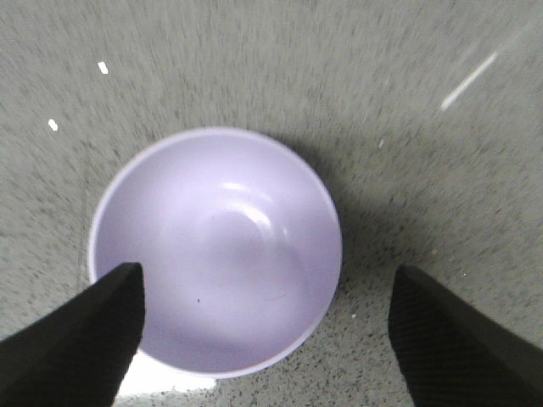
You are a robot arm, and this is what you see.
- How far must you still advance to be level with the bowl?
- Around 5.7 inches.
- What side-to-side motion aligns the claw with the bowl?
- 1.0 inches to the left.
